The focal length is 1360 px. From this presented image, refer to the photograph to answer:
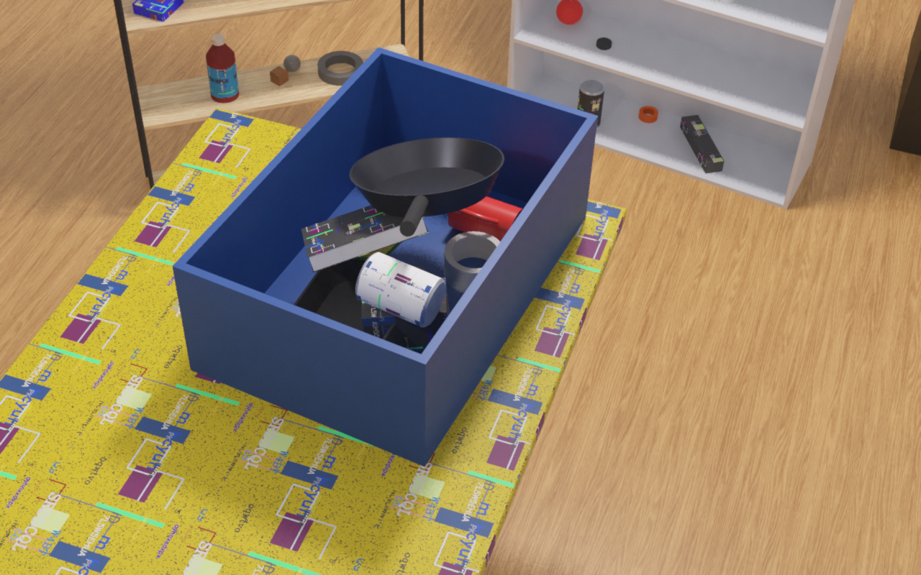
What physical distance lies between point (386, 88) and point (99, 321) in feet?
2.042

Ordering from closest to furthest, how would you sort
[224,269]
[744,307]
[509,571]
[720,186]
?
1. [224,269]
2. [509,571]
3. [744,307]
4. [720,186]

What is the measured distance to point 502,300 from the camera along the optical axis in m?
2.020

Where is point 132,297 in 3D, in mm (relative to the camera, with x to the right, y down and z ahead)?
(-523, 17, 2163)

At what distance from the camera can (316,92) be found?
10.787 feet

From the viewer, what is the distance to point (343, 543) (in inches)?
72.58

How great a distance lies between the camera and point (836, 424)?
2951 mm

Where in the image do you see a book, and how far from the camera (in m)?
(353, 236), 2.024 m

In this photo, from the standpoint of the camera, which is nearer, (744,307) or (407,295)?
(407,295)

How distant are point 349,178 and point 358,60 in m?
1.084

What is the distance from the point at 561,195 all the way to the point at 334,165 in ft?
1.292

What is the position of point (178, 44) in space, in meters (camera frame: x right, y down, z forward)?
(-0.810, -0.699, 3.892)

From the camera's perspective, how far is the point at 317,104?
12.165ft

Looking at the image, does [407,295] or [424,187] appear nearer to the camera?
[407,295]

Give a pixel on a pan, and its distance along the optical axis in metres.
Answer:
(427, 176), 2.157 metres

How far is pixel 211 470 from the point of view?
6.317 feet

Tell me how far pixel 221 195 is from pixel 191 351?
1.339 feet

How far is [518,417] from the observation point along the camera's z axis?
200.7 centimetres

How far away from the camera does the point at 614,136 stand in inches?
142.67
